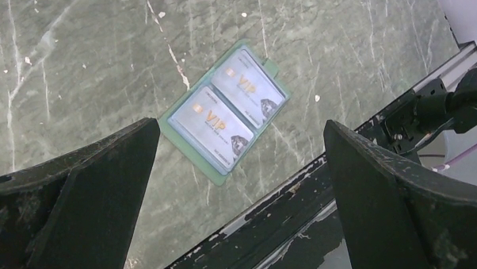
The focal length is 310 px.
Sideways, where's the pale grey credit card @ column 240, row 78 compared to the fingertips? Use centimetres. left 1.9
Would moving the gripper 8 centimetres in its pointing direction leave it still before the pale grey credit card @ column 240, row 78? Yes
